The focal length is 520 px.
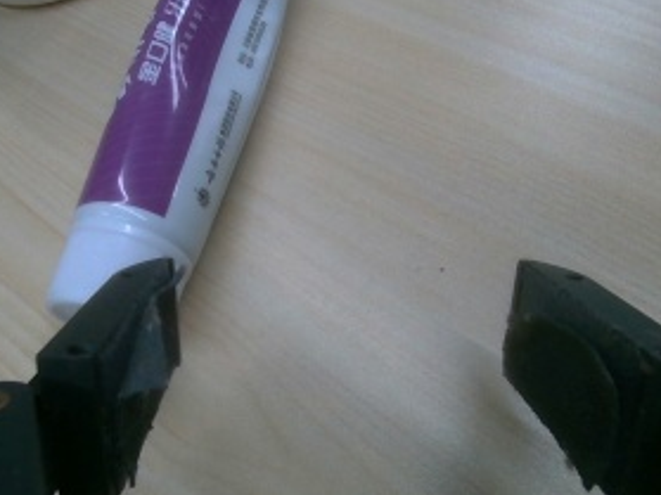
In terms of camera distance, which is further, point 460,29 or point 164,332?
point 460,29

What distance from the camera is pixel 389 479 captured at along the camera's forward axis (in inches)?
4.26

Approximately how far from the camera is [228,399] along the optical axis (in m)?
0.117

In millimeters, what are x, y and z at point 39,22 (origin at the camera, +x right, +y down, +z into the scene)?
(-110, -85, 188)

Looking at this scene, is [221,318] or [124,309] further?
[221,318]

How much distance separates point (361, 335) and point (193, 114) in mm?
68

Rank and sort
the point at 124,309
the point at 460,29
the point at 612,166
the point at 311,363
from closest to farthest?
the point at 124,309 < the point at 311,363 < the point at 612,166 < the point at 460,29

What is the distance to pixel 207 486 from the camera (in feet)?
0.356

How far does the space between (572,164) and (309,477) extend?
105 millimetres

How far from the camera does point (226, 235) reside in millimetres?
138

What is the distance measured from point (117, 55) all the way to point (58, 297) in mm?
108

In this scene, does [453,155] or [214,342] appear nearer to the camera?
[214,342]

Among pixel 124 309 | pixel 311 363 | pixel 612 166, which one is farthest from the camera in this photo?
pixel 612 166

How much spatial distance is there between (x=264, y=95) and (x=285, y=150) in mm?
23

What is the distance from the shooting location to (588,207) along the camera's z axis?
0.449 ft

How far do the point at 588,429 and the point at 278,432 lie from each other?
0.063 meters

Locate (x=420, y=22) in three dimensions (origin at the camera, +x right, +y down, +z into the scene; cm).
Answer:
(2.9, -7.4, 17.3)

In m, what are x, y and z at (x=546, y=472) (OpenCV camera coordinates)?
(0.044, 0.046, 0.108)

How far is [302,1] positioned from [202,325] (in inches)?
4.82

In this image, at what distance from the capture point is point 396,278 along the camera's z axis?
13.0 centimetres

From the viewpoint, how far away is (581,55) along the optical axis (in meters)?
0.162

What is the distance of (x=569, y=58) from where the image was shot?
16.2 centimetres

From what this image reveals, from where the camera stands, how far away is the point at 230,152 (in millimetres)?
134
